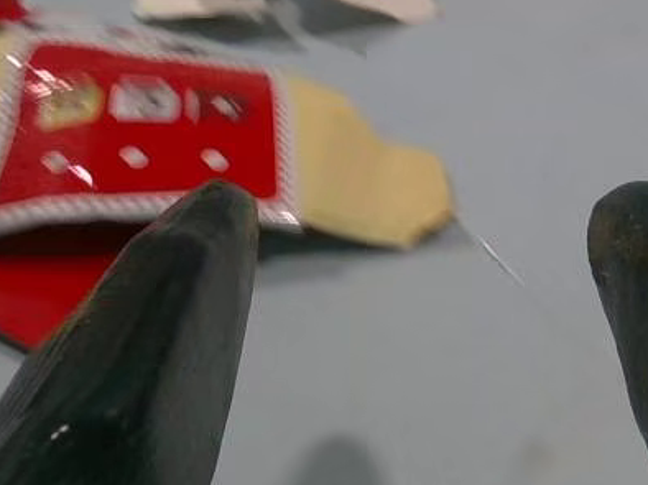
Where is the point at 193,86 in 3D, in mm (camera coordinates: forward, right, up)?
(208, -41, 49)

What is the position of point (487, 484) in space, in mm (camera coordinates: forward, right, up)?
(151, 36, -53)

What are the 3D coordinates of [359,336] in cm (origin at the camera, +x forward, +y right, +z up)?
(17.7, 0.9, -2.4)

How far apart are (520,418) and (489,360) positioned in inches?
0.67

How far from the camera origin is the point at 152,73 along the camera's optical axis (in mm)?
212

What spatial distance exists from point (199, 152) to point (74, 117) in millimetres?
39

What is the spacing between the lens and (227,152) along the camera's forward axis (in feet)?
0.619

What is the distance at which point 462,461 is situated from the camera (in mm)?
154

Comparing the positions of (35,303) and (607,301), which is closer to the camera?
(607,301)

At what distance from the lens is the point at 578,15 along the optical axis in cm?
33.4

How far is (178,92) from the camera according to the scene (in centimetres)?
20.3

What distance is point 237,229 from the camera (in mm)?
92

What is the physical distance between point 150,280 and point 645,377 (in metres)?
0.062

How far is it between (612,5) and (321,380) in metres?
0.294

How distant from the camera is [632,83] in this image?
28.9cm

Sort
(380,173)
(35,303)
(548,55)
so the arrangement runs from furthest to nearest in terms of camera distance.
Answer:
(548,55)
(380,173)
(35,303)

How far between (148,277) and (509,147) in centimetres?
19.8

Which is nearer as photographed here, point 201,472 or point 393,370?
point 201,472

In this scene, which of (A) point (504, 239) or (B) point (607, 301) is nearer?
(B) point (607, 301)

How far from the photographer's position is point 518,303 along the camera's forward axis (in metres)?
0.188

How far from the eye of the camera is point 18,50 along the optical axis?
0.214m

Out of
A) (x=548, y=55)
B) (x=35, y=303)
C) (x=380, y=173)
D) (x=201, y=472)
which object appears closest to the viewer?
(x=201, y=472)

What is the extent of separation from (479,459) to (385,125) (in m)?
0.134
